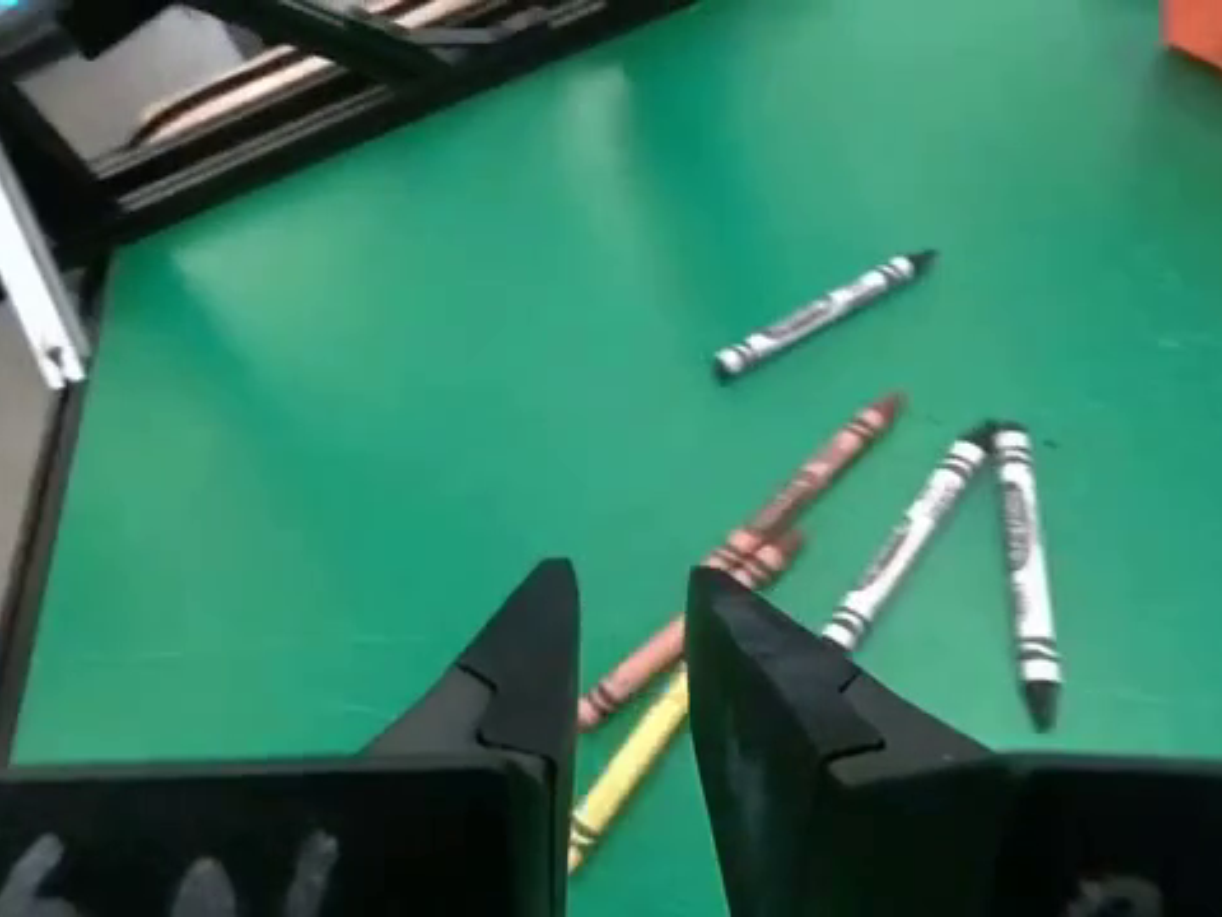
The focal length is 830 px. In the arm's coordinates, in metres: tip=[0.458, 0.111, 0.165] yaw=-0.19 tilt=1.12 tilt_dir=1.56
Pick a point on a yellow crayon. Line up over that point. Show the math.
Yellow crayon: at (635, 760)
Spot straight below the gripper: (778, 880)
Error right in the image ≈ -0.033 m
Error up in the image ≈ 0.032 m
Image right, in the arm's axes = (cos(yaw), sin(yaw)) = (cos(-0.19), sin(-0.19)) = (0.982, -0.189)
Image up, in the arm's axes = (-sin(yaw), cos(yaw)) = (0.189, 0.982)
Move = error right × image right + error up × image up = -0.033 × (0.982, -0.189) + 0.032 × (0.189, 0.982) = (-0.026, 0.038) m
Target = tip + move = (0.458, 0.111) + (-0.026, 0.038) = (0.432, 0.149) m
Length of the move = √((-0.026)² + 0.038²) = 0.046 m
Lined up before the move (within 0.02 m)? 0.046 ≥ 0.02, so no
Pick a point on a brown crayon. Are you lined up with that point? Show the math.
Brown crayon: at (770, 559)
Spot straight below the gripper: (778, 880)
Error right in the image ≈ 0.015 m
Error up in the image ≈ 0.087 m
Image right, in the arm's axes = (cos(yaw), sin(yaw)) = (cos(-0.19), sin(-0.19)) = (0.982, -0.189)
Image up, in the arm's axes = (-sin(yaw), cos(yaw)) = (0.189, 0.982)
Move = error right × image right + error up × image up = 0.015 × (0.982, -0.189) + 0.087 × (0.189, 0.982) = (0.031, 0.083) m
Target = tip + move = (0.458, 0.111) + (0.031, 0.083) = (0.489, 0.194) m
Length of the move = √(0.031² + 0.083²) = 0.089 m
Lined up (within 0.02 m)? 0.089 ≥ 0.02, so no
